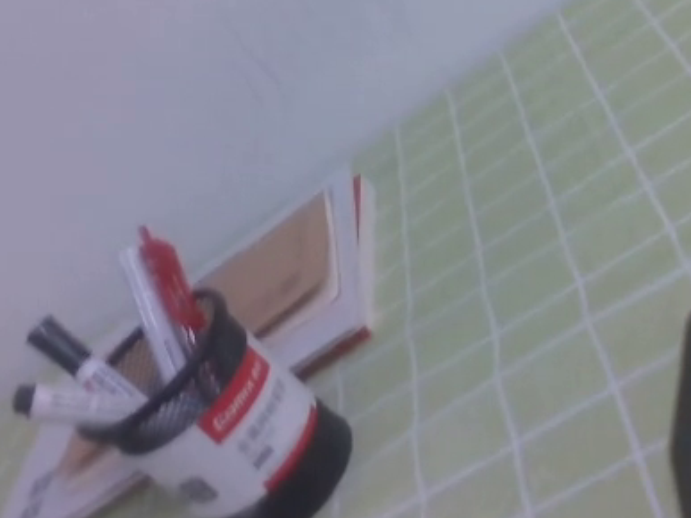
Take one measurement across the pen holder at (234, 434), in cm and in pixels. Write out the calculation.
Actual size ~ 7.1 cm
Edges: (181, 493), (282, 369)
Apparent size = sqrt((282 - 181)**2 + (493 - 369)**2) = 160 px
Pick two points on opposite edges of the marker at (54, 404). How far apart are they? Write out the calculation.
Actual size ~ 5.1 cm
Edges: (13, 398), (128, 415)
Apparent size = sqrt((128 - 13)**2 + (415 - 398)**2) = 116 px
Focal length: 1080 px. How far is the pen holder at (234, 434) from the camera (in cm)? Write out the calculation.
Depth = focal length * actual size / apparent size = 1080 * 7.1 / 160 = 47.9 cm
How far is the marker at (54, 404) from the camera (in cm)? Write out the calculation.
Depth = focal length * actual size / apparent size = 1080 * 5.1 / 116 = 47.5 cm
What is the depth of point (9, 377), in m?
0.915
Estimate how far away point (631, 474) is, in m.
0.385
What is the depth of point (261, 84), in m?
0.785
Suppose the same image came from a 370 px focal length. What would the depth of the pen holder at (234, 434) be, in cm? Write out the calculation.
Depth = focal length * actual size / apparent size = 370 * 7.1 / 160 = 16.4 cm
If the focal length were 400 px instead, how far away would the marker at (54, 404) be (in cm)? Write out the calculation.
Depth = focal length * actual size / apparent size = 400 * 5.1 / 116 = 17.6 cm
